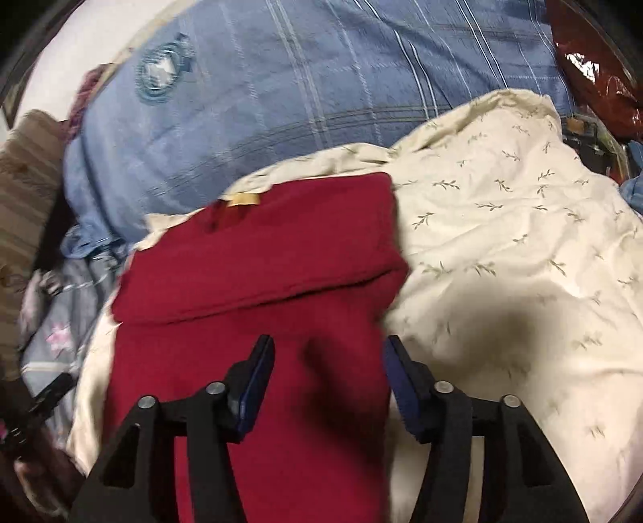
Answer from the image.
[INFO] the red garment seen at 261,290 distance to camera: 18.4 cm
[INFO] range to the cream cloth seen at 515,250: 14.2 cm
[INFO] far object the spot at pixel 445,260 vs the spot at pixel 350,111: The spot at pixel 350,111
[INFO] distance from camera to the spot at pixel 500,262: 14.0 cm
[INFO] more distant: the spot at pixel 211,455 or the spot at pixel 202,89: The spot at pixel 202,89
